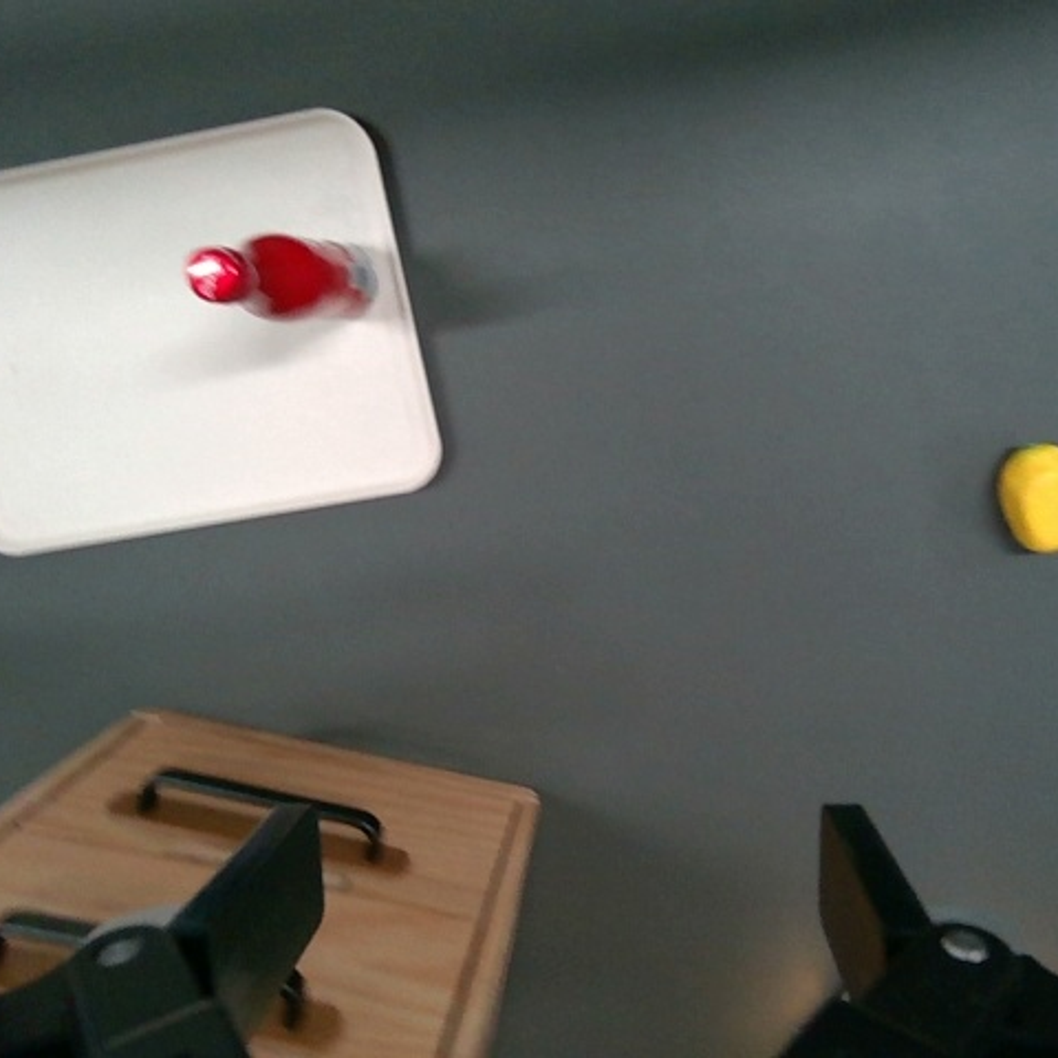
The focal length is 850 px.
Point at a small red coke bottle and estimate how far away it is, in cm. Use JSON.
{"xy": [283, 276], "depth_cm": 46.5}
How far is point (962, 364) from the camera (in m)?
0.600
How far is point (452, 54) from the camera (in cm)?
55.8
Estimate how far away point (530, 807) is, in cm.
67.5
